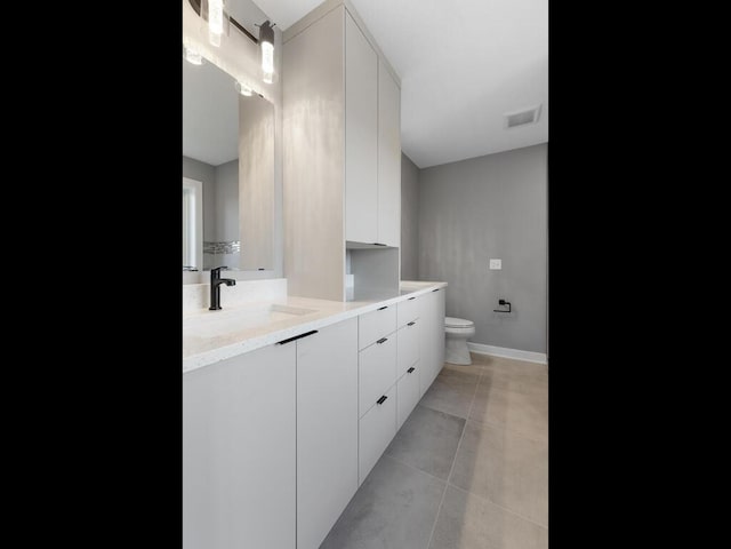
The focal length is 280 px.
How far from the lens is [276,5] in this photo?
1.40m

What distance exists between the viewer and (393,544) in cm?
101

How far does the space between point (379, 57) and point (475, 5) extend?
553 millimetres

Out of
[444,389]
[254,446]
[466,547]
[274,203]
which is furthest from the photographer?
[444,389]

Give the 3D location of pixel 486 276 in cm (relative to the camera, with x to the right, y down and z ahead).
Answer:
(137, 2, 314)

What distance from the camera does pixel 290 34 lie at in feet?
5.01

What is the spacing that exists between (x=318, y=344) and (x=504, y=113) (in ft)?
8.31

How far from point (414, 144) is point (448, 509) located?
9.71ft

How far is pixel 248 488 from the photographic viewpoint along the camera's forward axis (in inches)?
28.2

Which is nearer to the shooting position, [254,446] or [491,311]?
[254,446]

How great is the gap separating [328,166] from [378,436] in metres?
1.36

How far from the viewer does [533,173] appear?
2889 millimetres

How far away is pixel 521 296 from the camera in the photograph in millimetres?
2965

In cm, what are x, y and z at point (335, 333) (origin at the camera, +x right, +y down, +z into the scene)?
(-11, 22, 103)

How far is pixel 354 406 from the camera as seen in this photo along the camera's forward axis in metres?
1.14

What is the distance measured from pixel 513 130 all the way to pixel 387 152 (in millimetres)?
1588

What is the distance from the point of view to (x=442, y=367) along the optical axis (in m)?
2.61

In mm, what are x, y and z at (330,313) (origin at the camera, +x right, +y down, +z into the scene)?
(-131, 148, 1041)

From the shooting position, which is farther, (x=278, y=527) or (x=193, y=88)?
(x=193, y=88)

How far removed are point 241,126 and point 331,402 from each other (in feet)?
4.36

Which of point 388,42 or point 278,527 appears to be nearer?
point 278,527

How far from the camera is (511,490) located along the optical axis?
4.12 feet

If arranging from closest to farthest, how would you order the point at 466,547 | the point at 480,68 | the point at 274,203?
the point at 466,547 → the point at 274,203 → the point at 480,68
